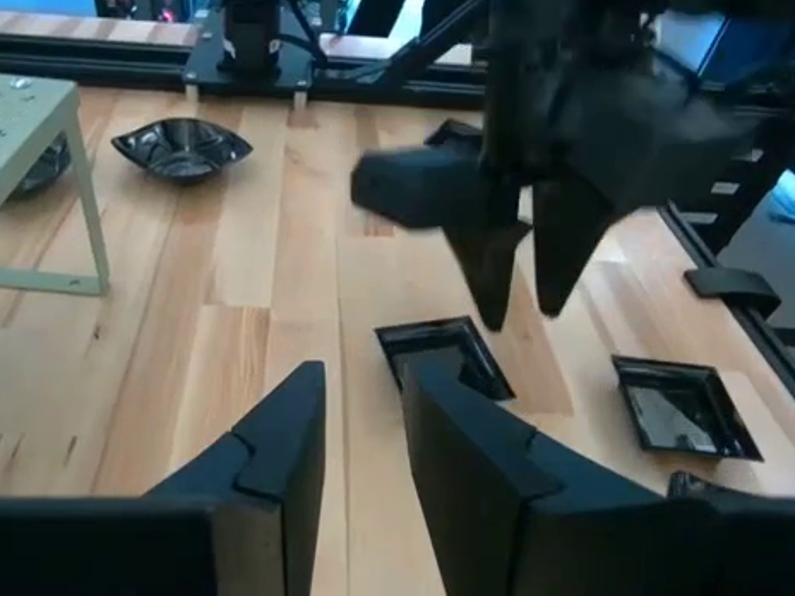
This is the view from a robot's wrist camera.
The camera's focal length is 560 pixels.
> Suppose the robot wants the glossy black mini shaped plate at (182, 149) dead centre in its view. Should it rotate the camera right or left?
Left
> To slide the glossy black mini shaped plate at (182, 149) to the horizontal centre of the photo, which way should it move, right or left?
Right
